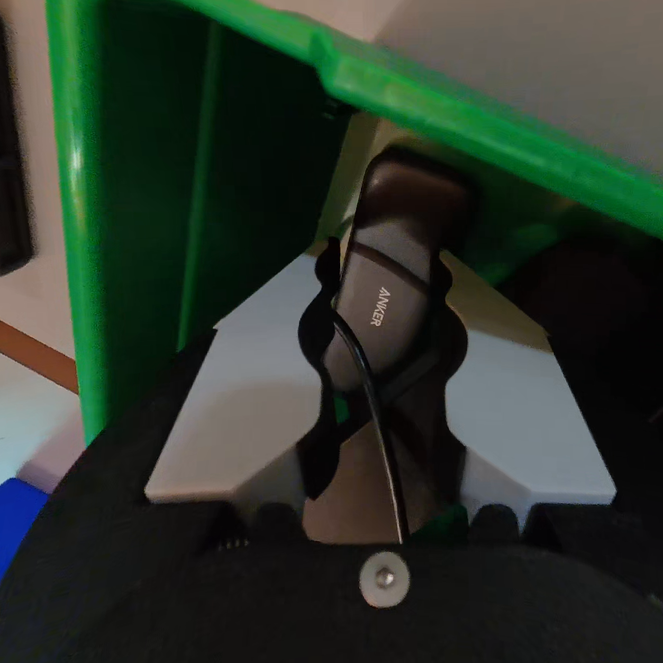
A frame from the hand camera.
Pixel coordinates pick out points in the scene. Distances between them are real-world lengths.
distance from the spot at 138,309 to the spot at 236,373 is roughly 3.2 cm
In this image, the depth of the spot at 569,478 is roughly 6.3 cm.
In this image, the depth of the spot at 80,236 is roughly 7.9 cm.
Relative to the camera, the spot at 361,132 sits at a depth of 14.5 cm.
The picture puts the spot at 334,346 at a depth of 16.8 cm.
